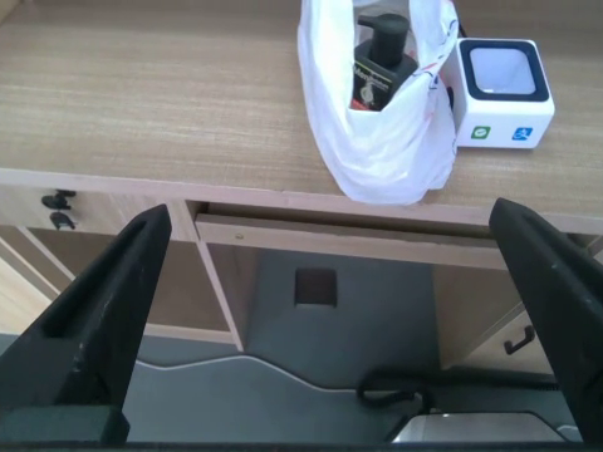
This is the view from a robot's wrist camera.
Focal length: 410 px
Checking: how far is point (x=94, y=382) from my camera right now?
3.2 inches
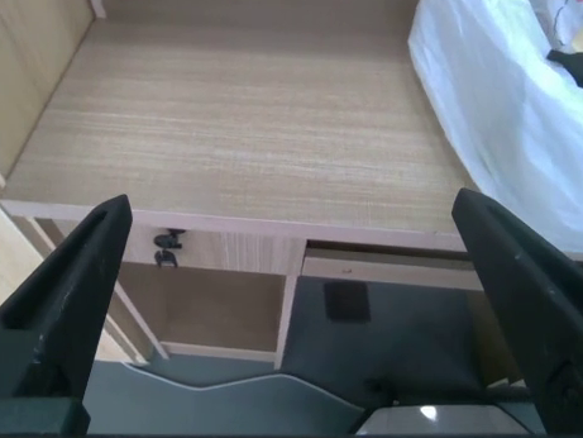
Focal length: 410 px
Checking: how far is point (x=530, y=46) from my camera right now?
14.4 inches
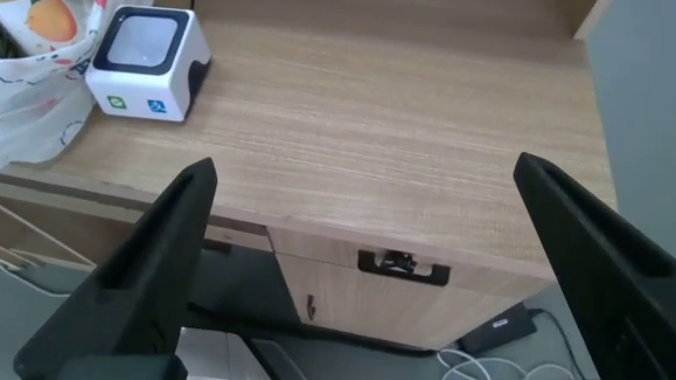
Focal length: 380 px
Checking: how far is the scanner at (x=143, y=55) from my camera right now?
15.7 inches
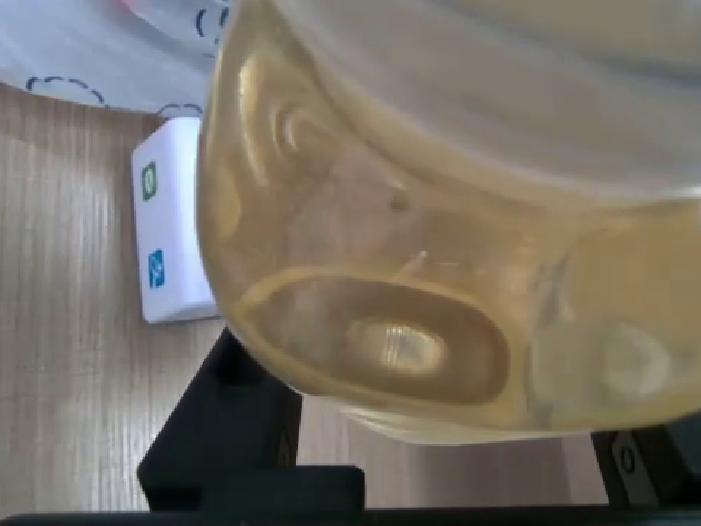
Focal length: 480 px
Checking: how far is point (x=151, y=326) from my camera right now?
10.2 inches
